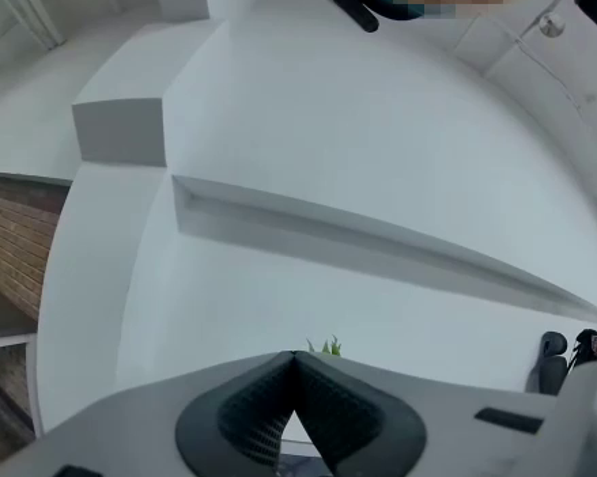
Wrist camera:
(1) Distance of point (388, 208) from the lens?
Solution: 0.612 m.
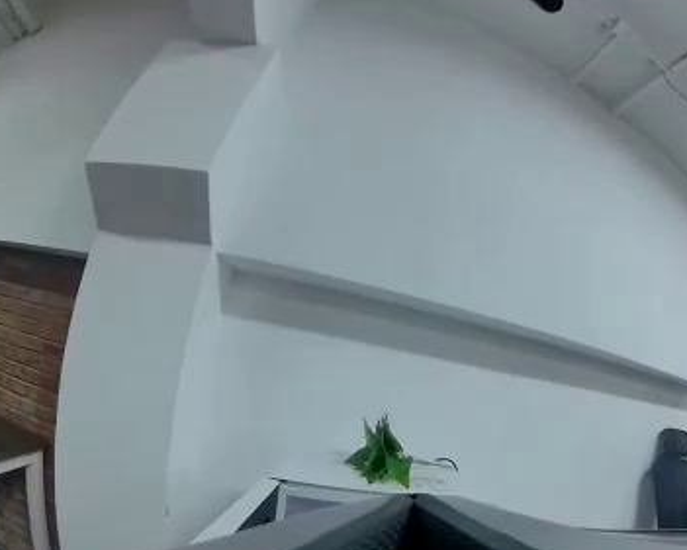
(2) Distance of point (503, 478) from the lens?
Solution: 0.799 m.
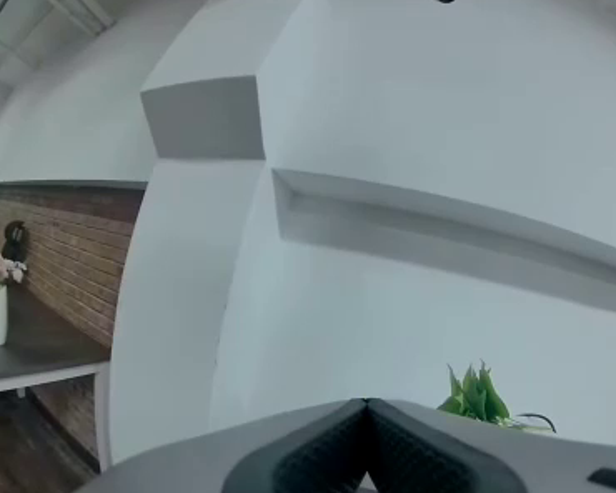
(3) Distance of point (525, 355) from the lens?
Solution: 0.500 m.
